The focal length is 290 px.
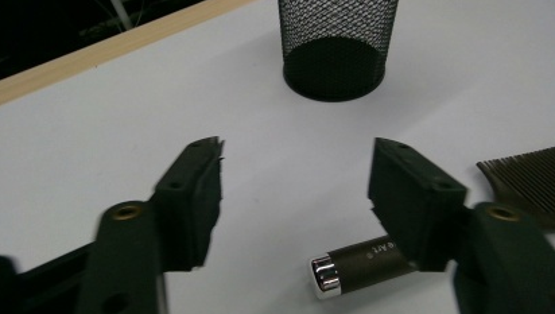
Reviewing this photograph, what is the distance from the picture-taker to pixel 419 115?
207mm

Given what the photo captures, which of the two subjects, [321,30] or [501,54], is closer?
[321,30]

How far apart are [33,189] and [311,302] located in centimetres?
19.9

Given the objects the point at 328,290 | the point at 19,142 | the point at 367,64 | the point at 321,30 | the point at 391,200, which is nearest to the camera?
the point at 391,200

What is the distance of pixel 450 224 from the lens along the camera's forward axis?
7.5 centimetres

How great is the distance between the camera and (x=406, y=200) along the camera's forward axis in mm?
82

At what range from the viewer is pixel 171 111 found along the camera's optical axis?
23.5cm

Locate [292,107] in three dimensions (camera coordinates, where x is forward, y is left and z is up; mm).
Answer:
(224, -12, 38)

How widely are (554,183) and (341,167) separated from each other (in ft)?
0.368

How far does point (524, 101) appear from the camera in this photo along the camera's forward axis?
0.205 m

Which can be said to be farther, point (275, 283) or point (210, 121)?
point (210, 121)

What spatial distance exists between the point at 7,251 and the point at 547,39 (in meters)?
0.422

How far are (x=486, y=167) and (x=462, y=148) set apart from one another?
0.023m

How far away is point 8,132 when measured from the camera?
237 mm

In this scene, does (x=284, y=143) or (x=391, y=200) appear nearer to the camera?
(x=391, y=200)

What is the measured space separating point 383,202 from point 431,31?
0.797ft

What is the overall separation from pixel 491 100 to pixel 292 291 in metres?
0.192

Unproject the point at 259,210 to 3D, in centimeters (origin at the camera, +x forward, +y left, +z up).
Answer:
(17.2, 1.1, -3.2)

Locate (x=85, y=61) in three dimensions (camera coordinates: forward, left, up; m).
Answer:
(0.336, 0.223, 0.111)

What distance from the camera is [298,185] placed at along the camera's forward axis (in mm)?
180

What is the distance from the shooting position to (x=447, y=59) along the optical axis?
0.793ft

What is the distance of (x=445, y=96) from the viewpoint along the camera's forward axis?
0.216m

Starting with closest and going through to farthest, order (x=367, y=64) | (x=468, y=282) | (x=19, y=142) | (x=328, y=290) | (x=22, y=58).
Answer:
(x=468, y=282)
(x=328, y=290)
(x=367, y=64)
(x=19, y=142)
(x=22, y=58)
